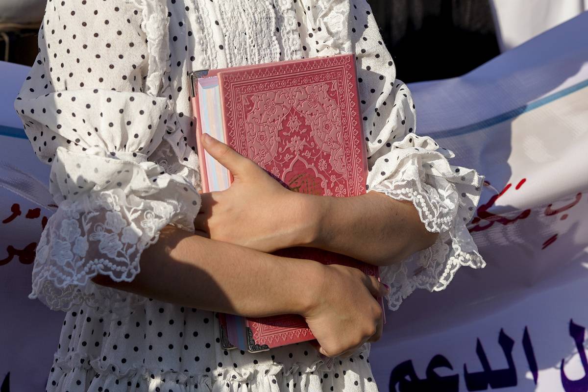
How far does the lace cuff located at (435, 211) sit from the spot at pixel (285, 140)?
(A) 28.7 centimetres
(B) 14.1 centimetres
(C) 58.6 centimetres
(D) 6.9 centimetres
(B) 14.1 centimetres
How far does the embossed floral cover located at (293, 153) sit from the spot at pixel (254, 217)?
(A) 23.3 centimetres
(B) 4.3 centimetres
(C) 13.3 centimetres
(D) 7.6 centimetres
(D) 7.6 centimetres
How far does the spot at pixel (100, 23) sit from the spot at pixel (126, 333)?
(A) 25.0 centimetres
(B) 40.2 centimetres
(A) 25.0 centimetres
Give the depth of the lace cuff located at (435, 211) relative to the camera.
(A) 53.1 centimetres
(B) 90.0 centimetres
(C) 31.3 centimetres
(B) 90.0 centimetres
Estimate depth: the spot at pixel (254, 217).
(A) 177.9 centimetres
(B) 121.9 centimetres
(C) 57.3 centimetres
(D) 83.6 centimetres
(D) 83.6 centimetres
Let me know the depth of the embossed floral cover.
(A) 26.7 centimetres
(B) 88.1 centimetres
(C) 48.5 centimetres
(B) 88.1 centimetres
